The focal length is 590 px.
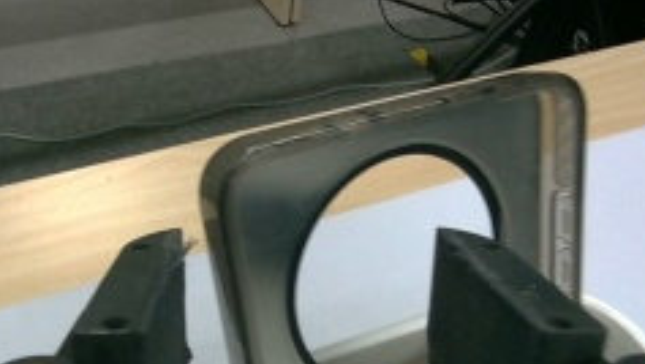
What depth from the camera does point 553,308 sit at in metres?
0.08

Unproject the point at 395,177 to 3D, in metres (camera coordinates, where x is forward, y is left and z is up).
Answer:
(0.348, -0.041, 0.002)

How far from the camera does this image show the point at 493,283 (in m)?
0.08

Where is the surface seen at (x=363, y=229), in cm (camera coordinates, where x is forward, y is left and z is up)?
(28.6, -1.9, -2.3)

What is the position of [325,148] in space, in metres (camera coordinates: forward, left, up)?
(0.103, 0.000, 0.006)

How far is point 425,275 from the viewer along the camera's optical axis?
0.27 meters

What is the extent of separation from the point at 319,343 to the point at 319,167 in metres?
0.15

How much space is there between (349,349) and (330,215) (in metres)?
0.17

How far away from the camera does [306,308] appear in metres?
0.25

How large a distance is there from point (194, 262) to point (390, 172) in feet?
0.45

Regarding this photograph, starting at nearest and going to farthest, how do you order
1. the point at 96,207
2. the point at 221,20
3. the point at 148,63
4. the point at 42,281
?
the point at 42,281 → the point at 96,207 → the point at 148,63 → the point at 221,20

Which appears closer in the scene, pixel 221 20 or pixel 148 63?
pixel 148 63

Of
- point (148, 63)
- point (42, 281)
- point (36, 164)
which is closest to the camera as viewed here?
point (42, 281)

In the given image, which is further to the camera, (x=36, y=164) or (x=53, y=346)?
(x=36, y=164)

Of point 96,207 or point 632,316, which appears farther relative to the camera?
point 96,207

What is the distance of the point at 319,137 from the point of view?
0.10 metres

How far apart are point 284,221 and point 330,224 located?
0.19m

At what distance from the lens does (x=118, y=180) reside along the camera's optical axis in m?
0.33

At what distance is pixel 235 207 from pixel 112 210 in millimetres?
236

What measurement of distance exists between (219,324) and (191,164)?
13.0 cm

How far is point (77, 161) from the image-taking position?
1.26 m

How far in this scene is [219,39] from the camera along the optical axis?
166.5cm

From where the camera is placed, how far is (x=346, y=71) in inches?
63.26
